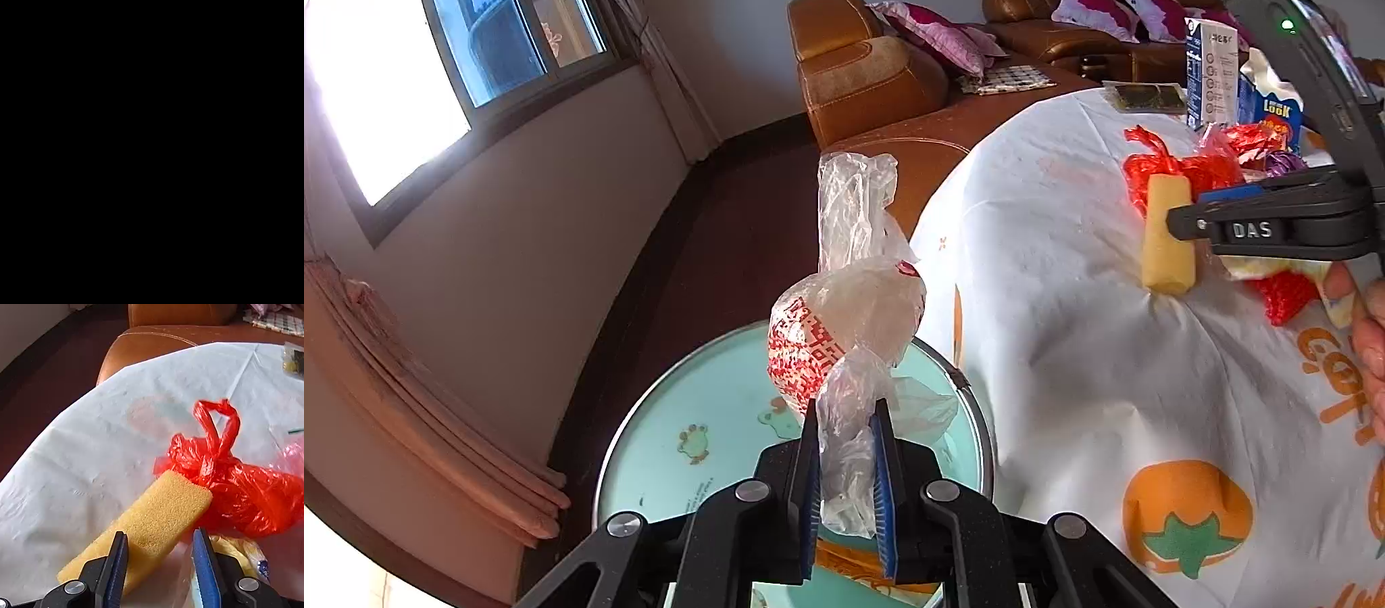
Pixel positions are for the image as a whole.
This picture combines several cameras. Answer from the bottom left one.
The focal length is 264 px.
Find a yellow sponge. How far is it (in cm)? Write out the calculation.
Location: (148, 525)
Edges: (117, 518), (160, 564)
Span in the image = sqrt((160 - 117)^2 + (564 - 518)^2) = 63 px
True span ≈ 3.1 cm
Distance from the camera = focal length * true span / span in the image = 264 * 3.1 / 63 = 13.0 cm
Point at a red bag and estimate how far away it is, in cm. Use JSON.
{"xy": [242, 491], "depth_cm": 12.8}
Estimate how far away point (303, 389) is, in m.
0.254
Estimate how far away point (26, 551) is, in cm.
14.0
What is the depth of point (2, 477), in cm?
100.6
